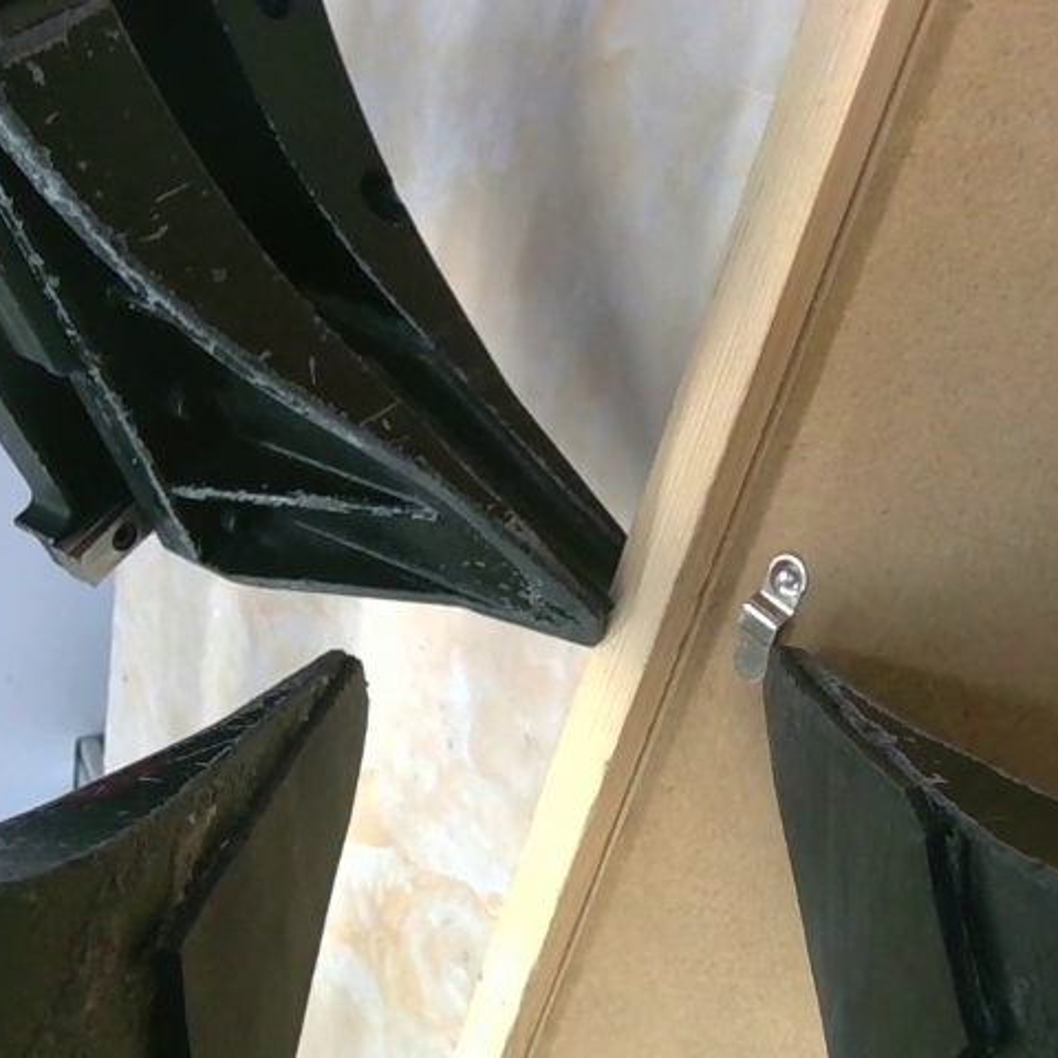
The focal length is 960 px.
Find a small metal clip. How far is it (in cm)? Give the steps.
Pixel: (768, 607)
Endpoints: (738, 674), (794, 556)
Size in the image = √((794 - 738)² + (674 - 556)²) = 131 px
Actual size ≈ 2.2 cm
Depth = focal length · actual size / size in the image = 960 · 2.2 / 131 = 16.1 cm
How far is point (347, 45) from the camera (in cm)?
29.5
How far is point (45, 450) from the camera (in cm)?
15.6
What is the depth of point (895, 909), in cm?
9.1
